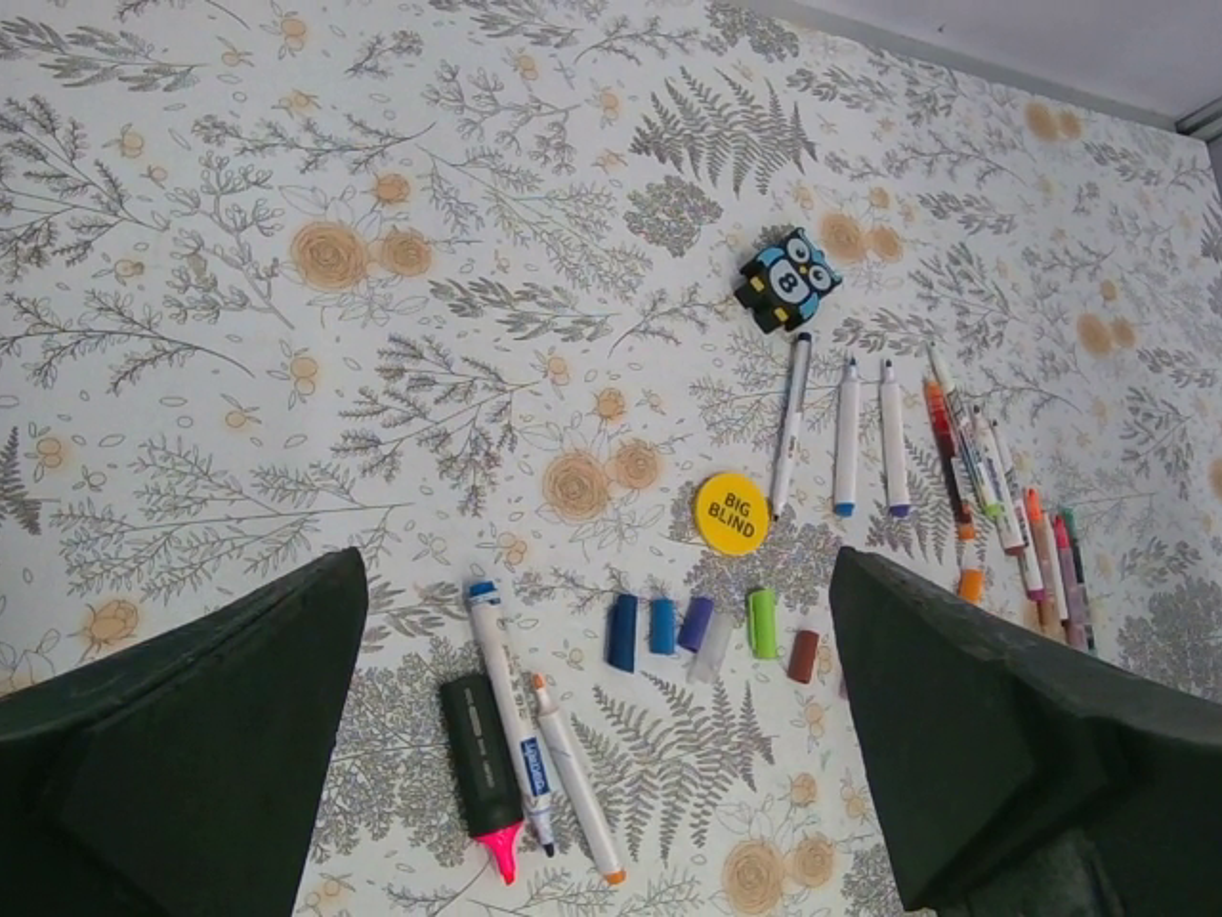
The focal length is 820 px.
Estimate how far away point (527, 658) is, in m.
0.431
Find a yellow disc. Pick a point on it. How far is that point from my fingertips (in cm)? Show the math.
Where the fingertips would meet: at (599, 570), depth: about 14.9 cm
Yellow disc: at (734, 514), depth: about 49.5 cm
Ahead = object depth - fingertip depth = 49.5 - 14.9 = 34.6 cm
Right of the fingertips: about 7.6 cm
Down from the fingertips: about 1.0 cm
Total distance = sqrt(ahead^2 + right^2 + down^2) = sqrt(34.6^2 + 7.6^2 + 1.0^2) = 35.4 cm
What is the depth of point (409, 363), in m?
0.442
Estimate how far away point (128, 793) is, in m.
0.076
